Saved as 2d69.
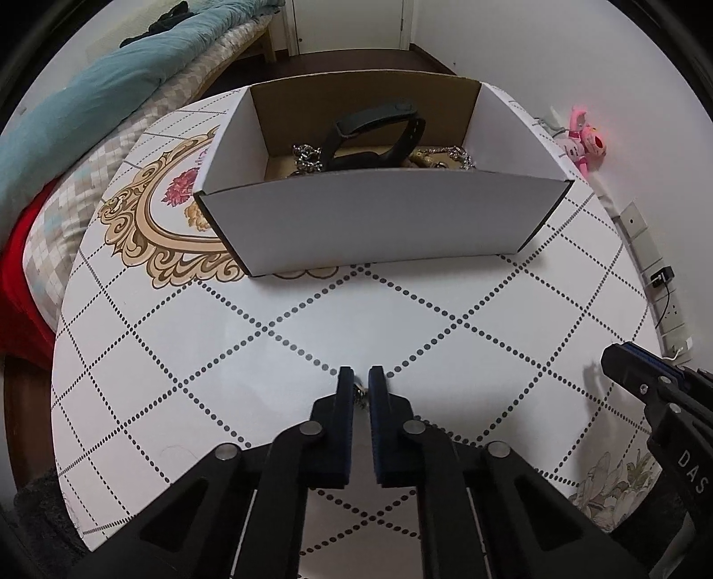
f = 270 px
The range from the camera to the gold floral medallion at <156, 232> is 172 mm.
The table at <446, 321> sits 145 mm from the camera.
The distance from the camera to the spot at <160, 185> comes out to 195 mm.
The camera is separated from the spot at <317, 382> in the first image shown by 133 mm.
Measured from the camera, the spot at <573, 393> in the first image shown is 126 mm away.
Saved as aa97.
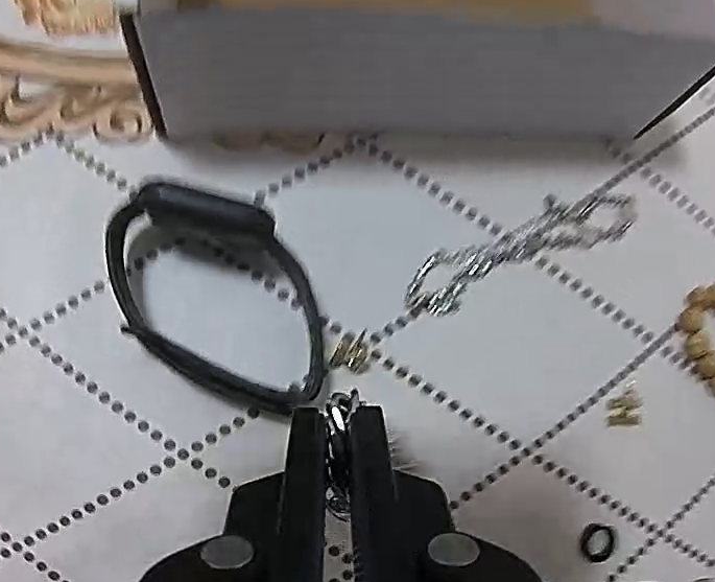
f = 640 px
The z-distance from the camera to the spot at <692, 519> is 201 mm.
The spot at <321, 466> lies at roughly 106 mm from the camera.
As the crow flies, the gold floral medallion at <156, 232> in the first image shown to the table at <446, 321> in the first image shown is 224 mm.
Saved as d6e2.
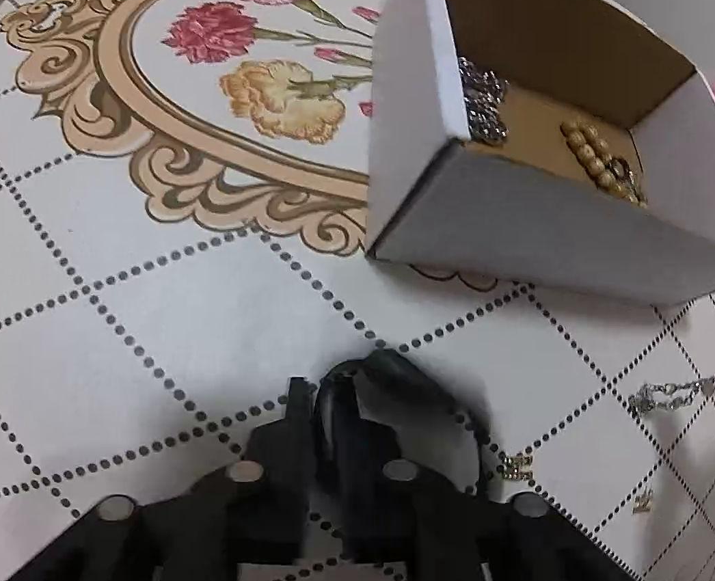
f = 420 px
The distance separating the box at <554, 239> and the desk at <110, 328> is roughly 146 mm.
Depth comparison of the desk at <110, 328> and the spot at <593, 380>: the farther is the spot at <593, 380>.
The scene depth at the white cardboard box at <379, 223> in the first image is 124 mm.
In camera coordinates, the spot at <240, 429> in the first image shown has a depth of 122 mm.
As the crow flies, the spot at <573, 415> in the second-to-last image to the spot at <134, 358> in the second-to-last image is 142 mm.
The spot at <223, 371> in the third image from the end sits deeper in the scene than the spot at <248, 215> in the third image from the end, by 27 mm.
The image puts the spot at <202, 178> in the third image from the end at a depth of 92 mm.
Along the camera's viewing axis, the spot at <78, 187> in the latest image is 128 mm out.
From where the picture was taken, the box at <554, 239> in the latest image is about 122 mm away.
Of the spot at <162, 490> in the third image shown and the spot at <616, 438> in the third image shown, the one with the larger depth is the spot at <616, 438> in the third image shown.
